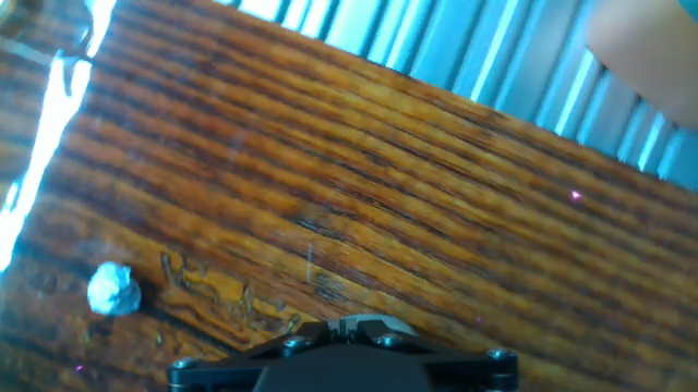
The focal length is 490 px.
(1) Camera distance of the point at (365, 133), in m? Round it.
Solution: The camera is 0.43 m from the point at (365, 133).
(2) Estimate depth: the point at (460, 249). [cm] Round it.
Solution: About 44 cm from the camera.
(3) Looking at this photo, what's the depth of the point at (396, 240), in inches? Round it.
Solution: 17 in or so.
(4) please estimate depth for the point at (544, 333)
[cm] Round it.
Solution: The point at (544, 333) sits about 44 cm away.
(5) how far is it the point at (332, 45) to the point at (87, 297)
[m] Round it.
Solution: Just about 0.31 m.
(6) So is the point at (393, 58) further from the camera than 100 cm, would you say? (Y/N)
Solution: N
